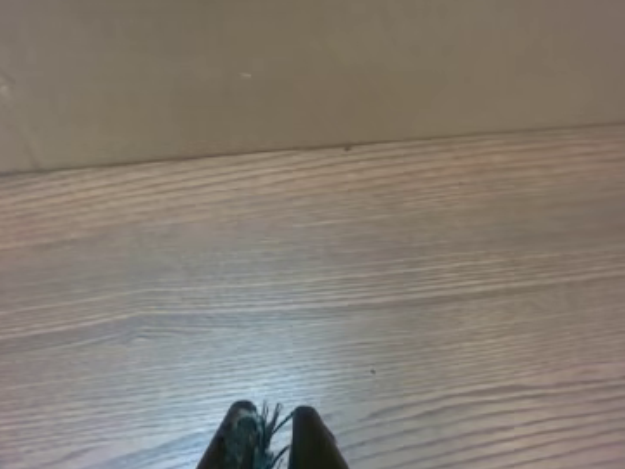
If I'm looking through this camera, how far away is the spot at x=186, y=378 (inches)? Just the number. 18.1
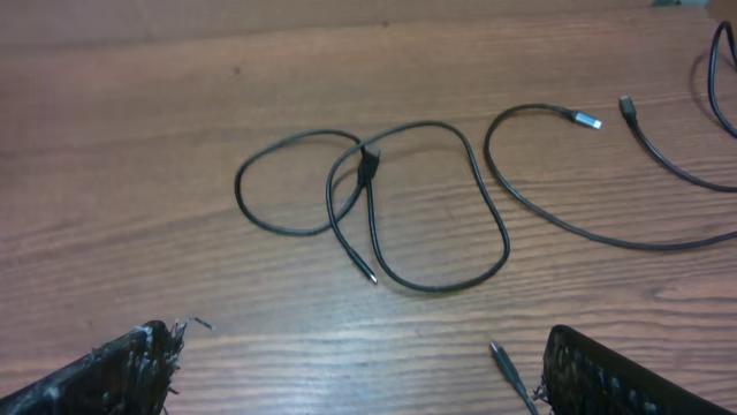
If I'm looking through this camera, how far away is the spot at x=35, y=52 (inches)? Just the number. 18.1
